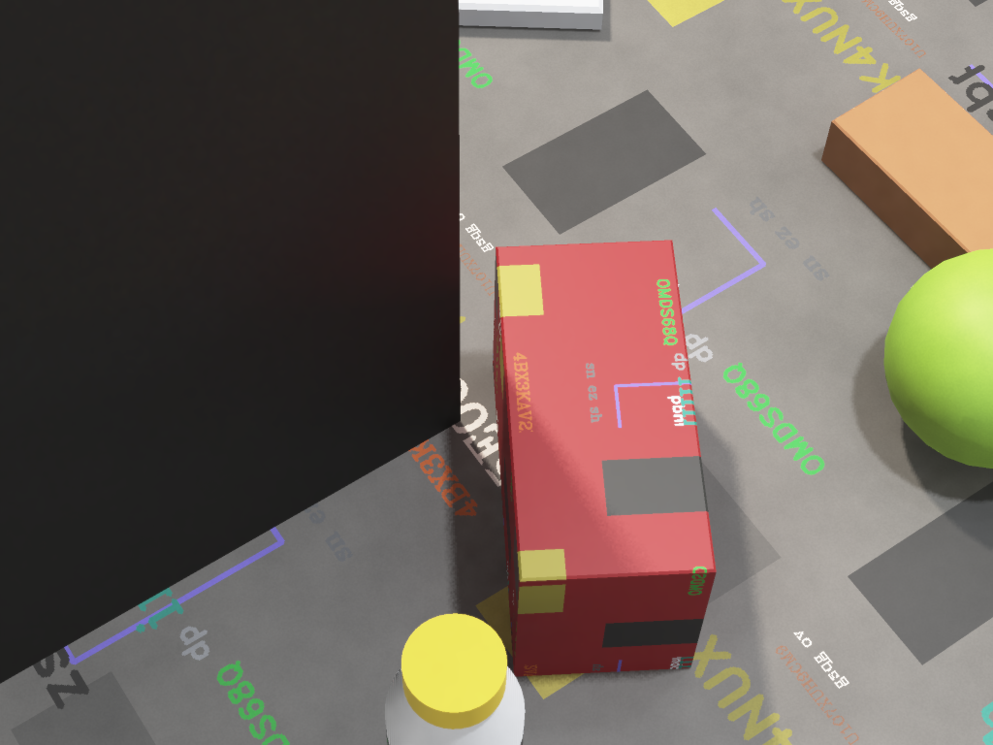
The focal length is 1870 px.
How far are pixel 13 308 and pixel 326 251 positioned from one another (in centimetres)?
10.5

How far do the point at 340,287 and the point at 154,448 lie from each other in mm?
78

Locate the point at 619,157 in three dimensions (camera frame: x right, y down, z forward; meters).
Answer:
(0.051, -0.089, 0.774)

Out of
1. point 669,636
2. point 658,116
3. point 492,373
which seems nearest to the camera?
point 669,636

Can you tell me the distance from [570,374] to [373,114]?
13.6cm

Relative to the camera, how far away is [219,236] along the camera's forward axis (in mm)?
528

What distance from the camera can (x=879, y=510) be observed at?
690mm

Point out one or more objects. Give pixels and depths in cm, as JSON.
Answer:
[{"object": "bottle", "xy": [454, 688], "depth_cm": 52.6}]

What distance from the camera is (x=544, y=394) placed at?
621mm

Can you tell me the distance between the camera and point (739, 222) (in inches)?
29.81

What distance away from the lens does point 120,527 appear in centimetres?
61.8

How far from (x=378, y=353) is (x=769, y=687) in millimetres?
179

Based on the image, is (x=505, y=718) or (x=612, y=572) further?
(x=612, y=572)

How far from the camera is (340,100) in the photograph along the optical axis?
1.686 ft

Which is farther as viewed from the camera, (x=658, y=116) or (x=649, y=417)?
(x=658, y=116)

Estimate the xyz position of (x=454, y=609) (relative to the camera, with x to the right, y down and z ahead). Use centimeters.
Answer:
(-1.5, 8.4, 66.7)

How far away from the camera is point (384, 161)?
54.8 cm

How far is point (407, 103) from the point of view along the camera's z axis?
533mm
